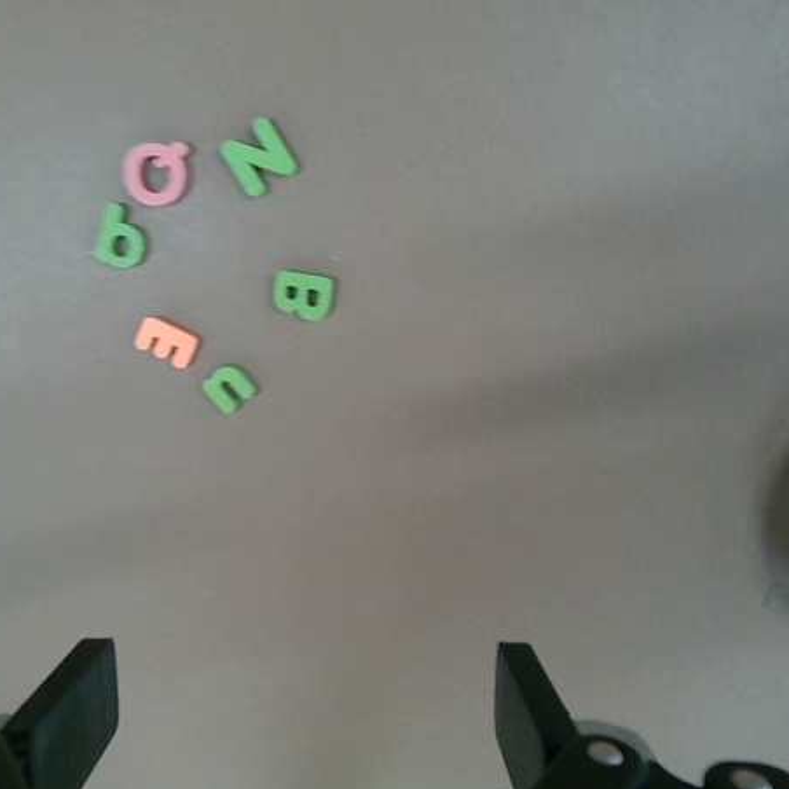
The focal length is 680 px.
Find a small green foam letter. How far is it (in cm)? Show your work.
Pixel: (246, 157)
Edges: (233, 173), (283, 142)
Size in pixels = sqrt((283 - 233)**2 + (173 - 142)**2) = 59 px
Actual size ~ 3.1 cm
Depth = focal length * actual size / size in pixels = 680 * 3.1 / 59 = 35.7 cm
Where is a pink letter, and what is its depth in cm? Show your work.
Pixel: (170, 157)
Edges: (123, 174), (189, 174)
Size in pixels = 189 - 123 = 66 px
Actual size ~ 3.6 cm
Depth = focal length * actual size / size in pixels = 680 * 3.6 / 66 = 37.1 cm
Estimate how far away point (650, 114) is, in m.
0.353
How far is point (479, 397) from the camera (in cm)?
39.9
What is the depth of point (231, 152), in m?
0.356
